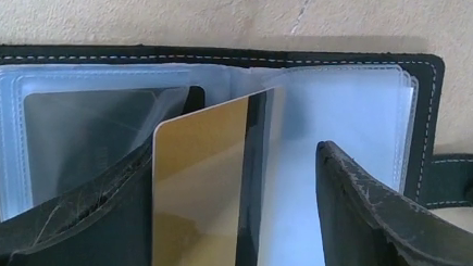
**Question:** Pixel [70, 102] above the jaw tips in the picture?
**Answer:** yes

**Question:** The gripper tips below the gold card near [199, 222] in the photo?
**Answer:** no

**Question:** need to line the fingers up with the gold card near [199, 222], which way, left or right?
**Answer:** left

